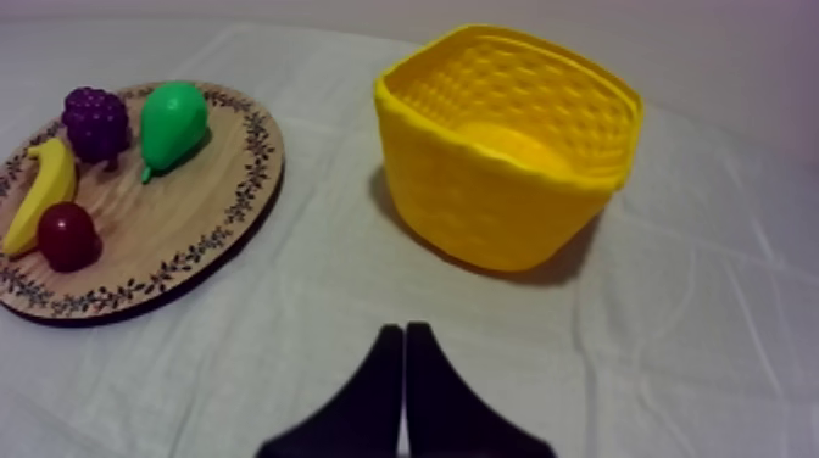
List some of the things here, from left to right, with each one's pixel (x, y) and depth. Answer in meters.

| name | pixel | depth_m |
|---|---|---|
| yellow toy banana | [55, 182] | 0.299 |
| red plastic apple | [67, 236] | 0.264 |
| purple toy grapes | [96, 122] | 0.340 |
| round wooden plate | [156, 235] | 0.314 |
| green toy pear | [174, 115] | 0.350 |
| yellow basket | [500, 145] | 0.461 |

